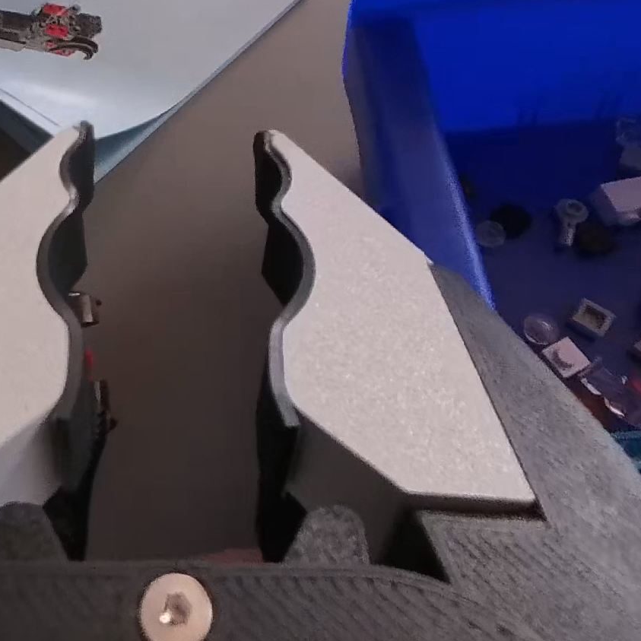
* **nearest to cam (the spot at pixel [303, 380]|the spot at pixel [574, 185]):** The spot at pixel [303, 380].
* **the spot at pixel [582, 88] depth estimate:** 0.195 metres.
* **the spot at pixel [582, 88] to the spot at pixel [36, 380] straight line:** 0.184 metres.
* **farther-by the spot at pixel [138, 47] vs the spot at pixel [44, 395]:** 0.143 metres.
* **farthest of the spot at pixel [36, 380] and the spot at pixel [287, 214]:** The spot at pixel [287, 214].
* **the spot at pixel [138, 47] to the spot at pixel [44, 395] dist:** 0.187 metres.
